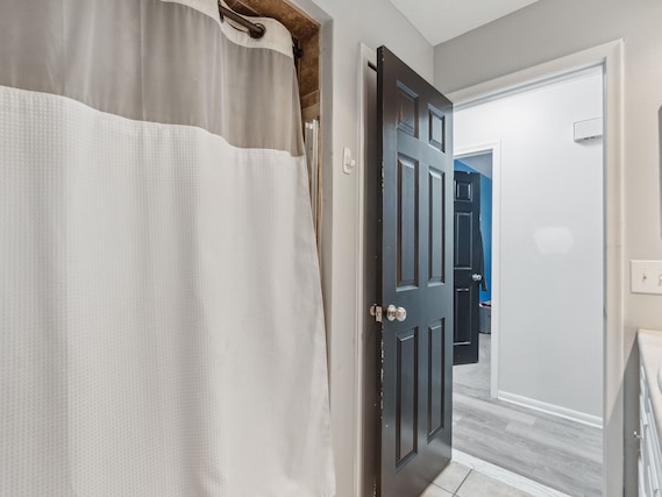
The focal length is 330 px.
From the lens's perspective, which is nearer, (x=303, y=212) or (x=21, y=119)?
(x=21, y=119)

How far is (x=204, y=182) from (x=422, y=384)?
4.47 ft

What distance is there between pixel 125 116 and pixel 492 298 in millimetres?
2881

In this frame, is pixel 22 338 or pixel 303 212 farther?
pixel 303 212

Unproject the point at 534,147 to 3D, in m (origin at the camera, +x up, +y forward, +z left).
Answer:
(0.80, 2.64, -1.61)

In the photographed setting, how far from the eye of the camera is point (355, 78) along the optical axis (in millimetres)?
1437

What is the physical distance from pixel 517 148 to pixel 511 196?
385 mm

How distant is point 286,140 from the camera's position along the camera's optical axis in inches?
50.6

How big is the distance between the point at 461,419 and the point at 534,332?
35.4 inches

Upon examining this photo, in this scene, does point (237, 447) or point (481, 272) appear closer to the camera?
point (237, 447)

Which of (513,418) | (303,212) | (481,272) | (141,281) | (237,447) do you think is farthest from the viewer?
(481,272)

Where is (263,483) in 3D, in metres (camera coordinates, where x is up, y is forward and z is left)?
(-0.81, 1.15, 0.23)

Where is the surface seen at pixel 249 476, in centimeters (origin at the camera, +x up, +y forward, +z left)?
(-76, 112, 27)

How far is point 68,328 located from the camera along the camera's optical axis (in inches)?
30.6

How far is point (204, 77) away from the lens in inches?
41.0

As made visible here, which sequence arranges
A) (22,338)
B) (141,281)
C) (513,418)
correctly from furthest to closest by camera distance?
1. (513,418)
2. (141,281)
3. (22,338)

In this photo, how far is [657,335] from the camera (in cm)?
127

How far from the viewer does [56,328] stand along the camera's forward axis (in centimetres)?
76

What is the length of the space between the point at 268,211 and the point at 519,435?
226 centimetres

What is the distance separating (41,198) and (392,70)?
130cm

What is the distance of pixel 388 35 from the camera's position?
5.36 feet

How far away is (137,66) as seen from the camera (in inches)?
36.9

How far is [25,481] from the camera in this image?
74 cm
